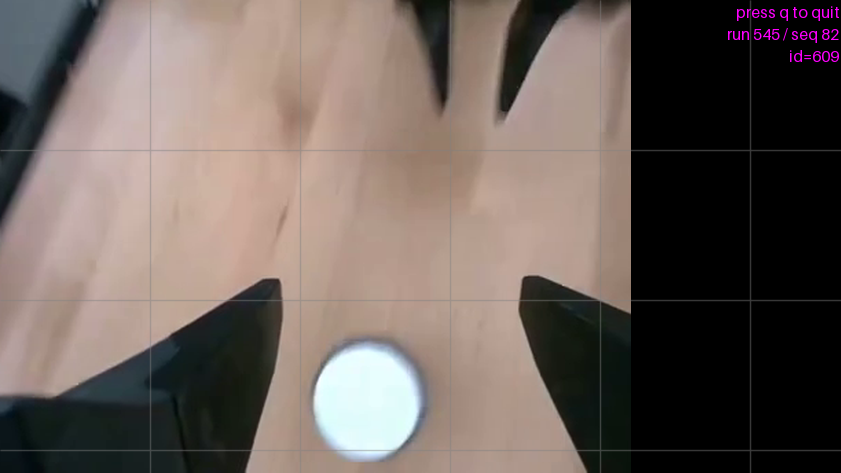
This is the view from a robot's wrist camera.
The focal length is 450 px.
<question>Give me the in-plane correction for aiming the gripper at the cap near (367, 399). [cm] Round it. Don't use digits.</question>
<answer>left by one centimetre, down by nine centimetres</answer>
